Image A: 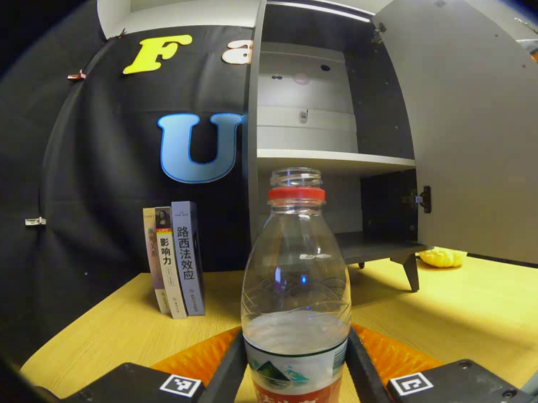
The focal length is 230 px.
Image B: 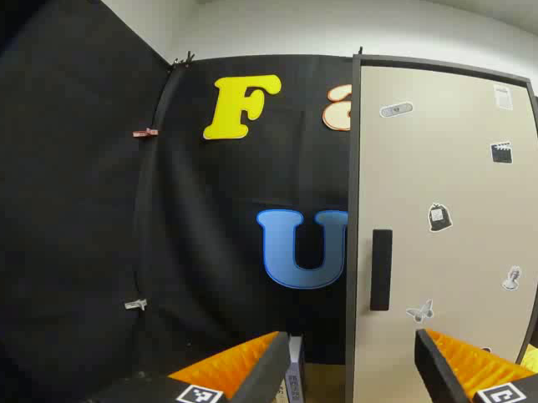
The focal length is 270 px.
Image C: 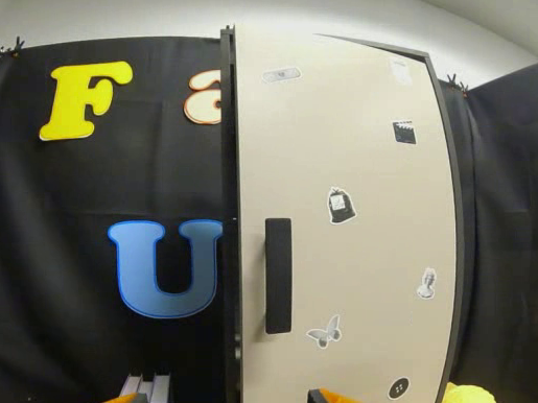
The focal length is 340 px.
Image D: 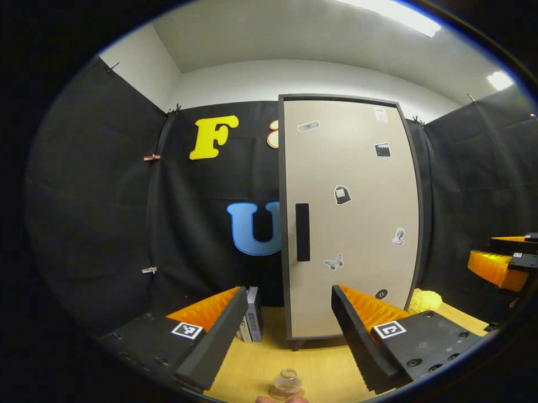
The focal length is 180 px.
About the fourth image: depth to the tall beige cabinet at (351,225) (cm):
39
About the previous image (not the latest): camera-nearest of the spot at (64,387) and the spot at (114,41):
spot at (64,387)
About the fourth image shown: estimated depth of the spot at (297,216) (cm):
41
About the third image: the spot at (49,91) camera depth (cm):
86
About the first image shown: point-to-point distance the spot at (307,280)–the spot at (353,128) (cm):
73
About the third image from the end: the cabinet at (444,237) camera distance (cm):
36
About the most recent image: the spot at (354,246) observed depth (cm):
39
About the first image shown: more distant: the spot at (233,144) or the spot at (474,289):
spot at (233,144)
